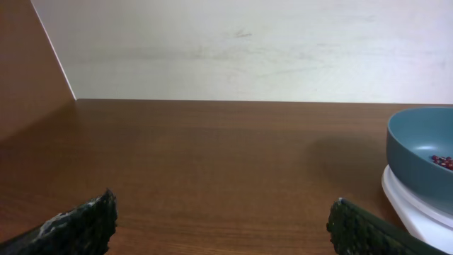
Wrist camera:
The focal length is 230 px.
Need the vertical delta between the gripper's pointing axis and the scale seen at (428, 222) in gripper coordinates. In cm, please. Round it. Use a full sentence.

In the eye-in-hand camera, the up/down gap between the gripper's aim and the scale seen at (428, 222) is 13cm down.

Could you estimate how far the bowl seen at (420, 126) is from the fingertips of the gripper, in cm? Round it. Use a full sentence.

The distance from the fingertips to the bowl seen at (420, 126) is 36cm.

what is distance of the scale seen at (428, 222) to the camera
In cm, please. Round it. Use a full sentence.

In camera coordinates, the scale seen at (428, 222) has a depth of 25cm.

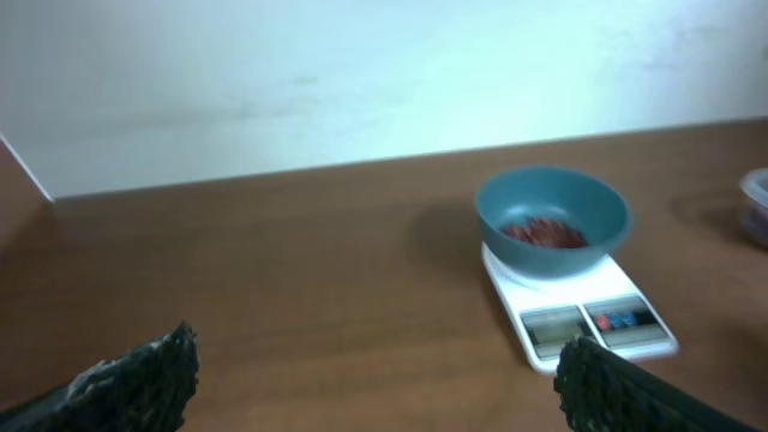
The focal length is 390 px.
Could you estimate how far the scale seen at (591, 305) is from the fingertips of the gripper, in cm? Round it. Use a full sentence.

The distance from the fingertips to the scale seen at (591, 305) is 41cm.

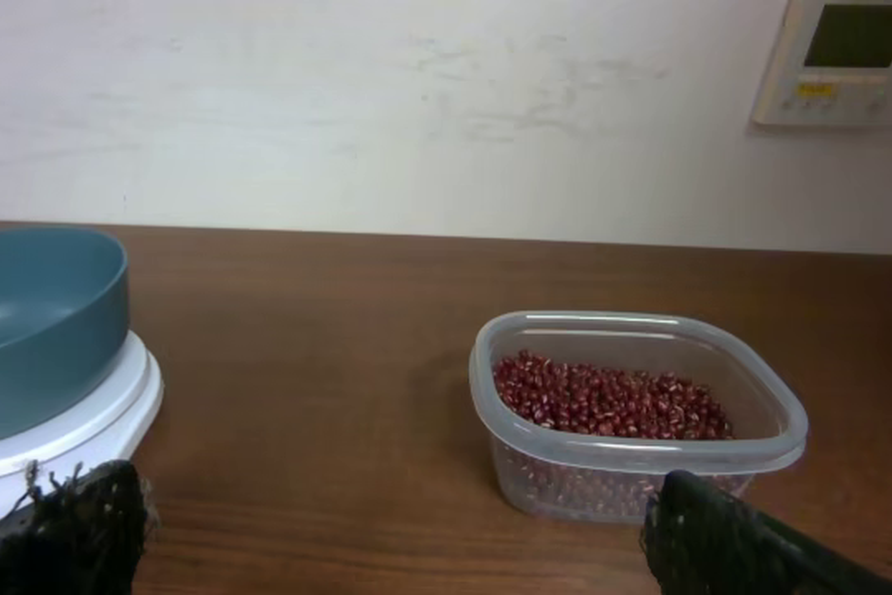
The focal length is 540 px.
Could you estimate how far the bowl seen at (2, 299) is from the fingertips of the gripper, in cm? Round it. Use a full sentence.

The distance from the fingertips to the bowl seen at (2, 299) is 38cm.

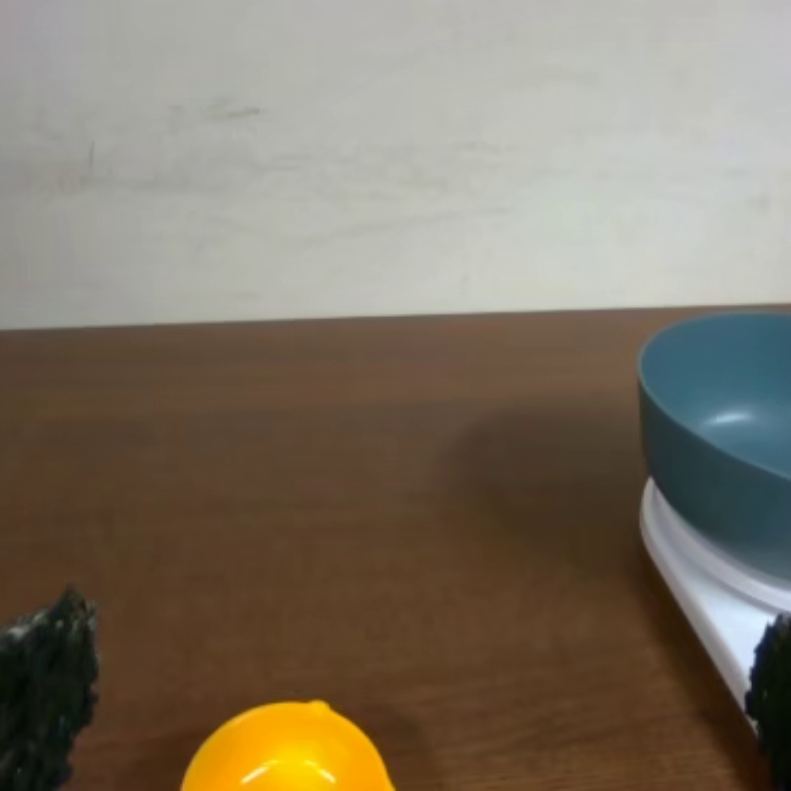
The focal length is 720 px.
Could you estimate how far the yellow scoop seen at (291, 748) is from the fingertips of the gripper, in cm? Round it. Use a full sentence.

The distance from the fingertips to the yellow scoop seen at (291, 748) is 18cm.

